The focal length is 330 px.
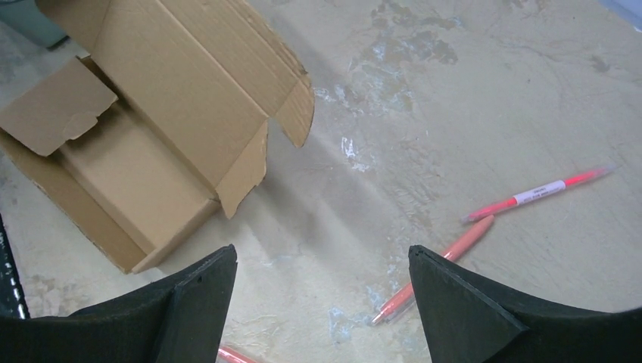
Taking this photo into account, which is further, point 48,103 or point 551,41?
point 551,41

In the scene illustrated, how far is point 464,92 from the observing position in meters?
0.358

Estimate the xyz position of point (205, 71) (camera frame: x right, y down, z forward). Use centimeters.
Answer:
(-9.2, -8.7, 24.7)

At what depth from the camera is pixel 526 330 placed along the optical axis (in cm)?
6.3

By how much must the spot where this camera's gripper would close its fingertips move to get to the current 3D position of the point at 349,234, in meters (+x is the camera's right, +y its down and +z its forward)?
(0.023, 0.020, 0.168)

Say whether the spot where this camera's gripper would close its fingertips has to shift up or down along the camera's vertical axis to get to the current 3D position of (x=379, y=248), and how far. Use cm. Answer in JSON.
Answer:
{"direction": "down", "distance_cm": 3.2}

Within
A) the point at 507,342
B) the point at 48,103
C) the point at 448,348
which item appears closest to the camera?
the point at 507,342

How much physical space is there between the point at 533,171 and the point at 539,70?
124 mm

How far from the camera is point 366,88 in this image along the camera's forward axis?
1.224 ft

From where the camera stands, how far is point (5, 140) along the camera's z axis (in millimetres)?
293

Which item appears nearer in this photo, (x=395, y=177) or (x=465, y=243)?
(x=465, y=243)

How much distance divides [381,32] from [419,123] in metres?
0.134

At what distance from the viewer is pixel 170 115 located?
0.924 ft

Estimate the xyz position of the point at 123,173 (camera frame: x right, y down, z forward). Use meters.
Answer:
(-0.214, -0.013, 0.342)

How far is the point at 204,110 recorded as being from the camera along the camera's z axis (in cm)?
26.1

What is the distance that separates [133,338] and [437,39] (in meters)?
0.416

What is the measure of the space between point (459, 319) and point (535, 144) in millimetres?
301

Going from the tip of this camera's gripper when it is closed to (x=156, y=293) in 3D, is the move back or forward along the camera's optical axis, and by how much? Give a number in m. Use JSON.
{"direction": "back", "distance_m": 0.061}

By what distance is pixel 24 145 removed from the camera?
1.005 ft

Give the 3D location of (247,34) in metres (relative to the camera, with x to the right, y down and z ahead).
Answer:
(-0.054, -0.102, 0.219)

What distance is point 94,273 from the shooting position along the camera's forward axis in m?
0.329

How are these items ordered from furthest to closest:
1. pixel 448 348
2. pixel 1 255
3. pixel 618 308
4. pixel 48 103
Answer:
1. pixel 1 255
2. pixel 48 103
3. pixel 618 308
4. pixel 448 348

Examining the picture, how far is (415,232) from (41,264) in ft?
1.258

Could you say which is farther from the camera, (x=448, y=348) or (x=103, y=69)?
(x=103, y=69)

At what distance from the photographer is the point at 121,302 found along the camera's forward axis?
8.1cm

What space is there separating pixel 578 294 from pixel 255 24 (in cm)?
33.4

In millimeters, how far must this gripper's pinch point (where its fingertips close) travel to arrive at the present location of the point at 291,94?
111
